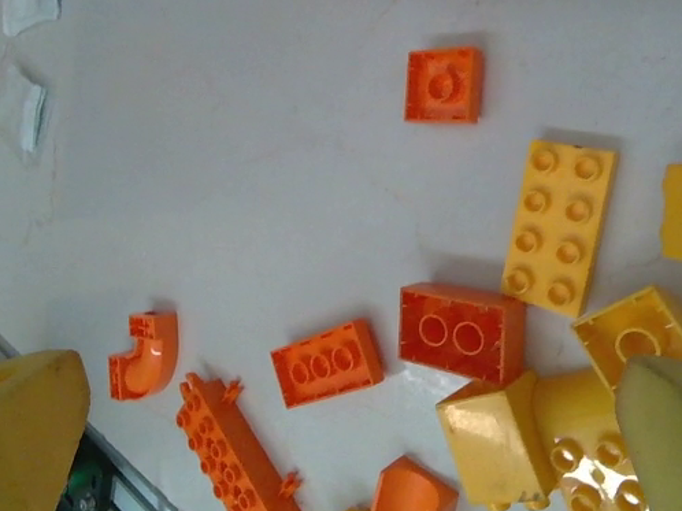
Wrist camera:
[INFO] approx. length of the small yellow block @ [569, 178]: 0.062 m.
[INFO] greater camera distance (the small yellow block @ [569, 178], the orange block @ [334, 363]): The orange block.
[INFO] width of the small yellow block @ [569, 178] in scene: 0.031 m.
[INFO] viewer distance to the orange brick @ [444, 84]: 0.235 m.
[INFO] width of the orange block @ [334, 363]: 0.031 m.
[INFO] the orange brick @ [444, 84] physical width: 0.033 m.
